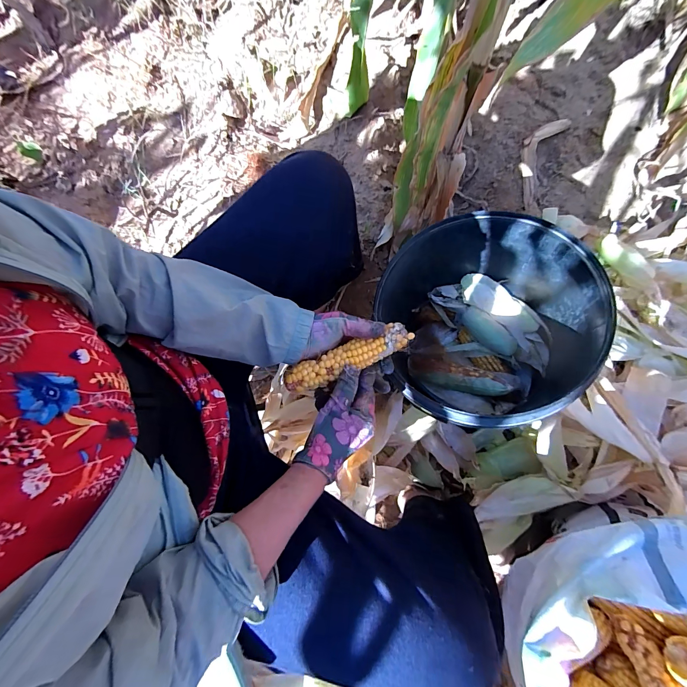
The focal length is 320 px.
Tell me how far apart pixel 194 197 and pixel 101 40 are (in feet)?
2.364

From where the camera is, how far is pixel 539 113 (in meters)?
0.953

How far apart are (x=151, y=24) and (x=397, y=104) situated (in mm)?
842

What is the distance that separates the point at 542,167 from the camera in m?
0.912

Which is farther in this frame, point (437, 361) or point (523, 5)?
point (523, 5)

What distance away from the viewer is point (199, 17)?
1057 mm

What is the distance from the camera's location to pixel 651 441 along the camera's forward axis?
0.538 meters

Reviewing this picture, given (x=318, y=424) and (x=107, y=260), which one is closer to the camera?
(x=107, y=260)

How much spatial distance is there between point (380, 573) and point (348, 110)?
1082 millimetres

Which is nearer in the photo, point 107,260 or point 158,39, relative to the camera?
point 107,260

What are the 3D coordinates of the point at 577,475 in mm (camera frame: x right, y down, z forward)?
(447, 251, 612)

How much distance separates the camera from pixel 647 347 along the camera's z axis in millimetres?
598

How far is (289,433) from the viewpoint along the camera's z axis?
24.76 inches

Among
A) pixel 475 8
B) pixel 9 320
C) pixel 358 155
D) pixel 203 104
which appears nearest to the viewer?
pixel 9 320

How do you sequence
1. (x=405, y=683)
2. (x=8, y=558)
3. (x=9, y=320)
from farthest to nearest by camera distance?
(x=405, y=683) → (x=9, y=320) → (x=8, y=558)

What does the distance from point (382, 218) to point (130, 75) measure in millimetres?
959

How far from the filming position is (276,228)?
1.404 feet

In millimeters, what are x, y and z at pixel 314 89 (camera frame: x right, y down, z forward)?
(-89, -774, 979)

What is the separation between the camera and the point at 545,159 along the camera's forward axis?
3.041ft

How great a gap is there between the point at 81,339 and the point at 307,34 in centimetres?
129.3

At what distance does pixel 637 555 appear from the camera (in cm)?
35.7

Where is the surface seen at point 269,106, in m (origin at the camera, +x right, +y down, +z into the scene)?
(-0.223, -0.713, 0.967)

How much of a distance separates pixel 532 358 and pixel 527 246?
229 millimetres
